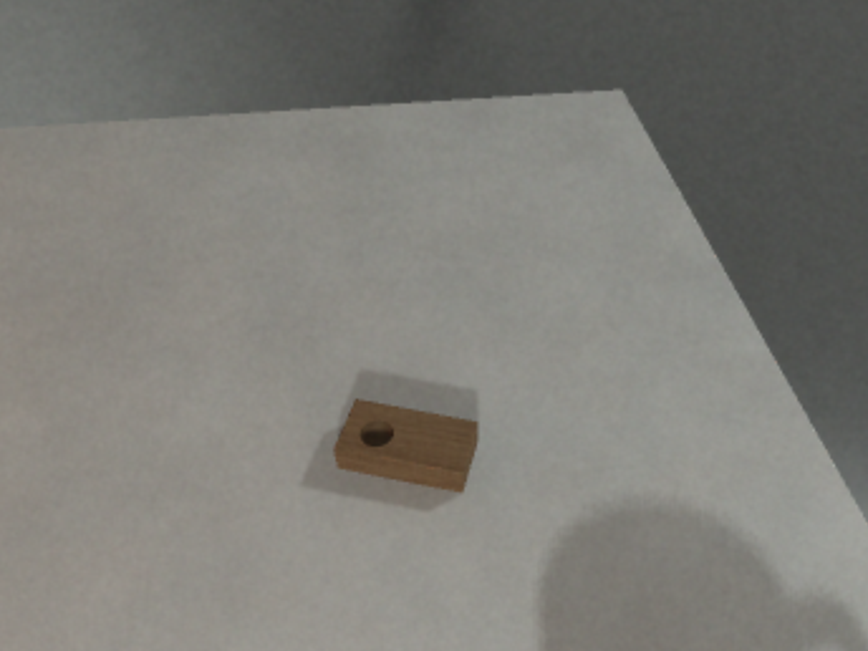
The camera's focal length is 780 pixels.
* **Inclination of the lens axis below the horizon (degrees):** 44°
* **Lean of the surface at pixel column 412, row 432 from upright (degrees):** 90°
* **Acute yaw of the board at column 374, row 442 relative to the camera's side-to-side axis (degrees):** 15°
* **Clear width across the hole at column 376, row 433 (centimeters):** 1.6 cm
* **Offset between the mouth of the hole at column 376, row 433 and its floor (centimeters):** 0.9 cm
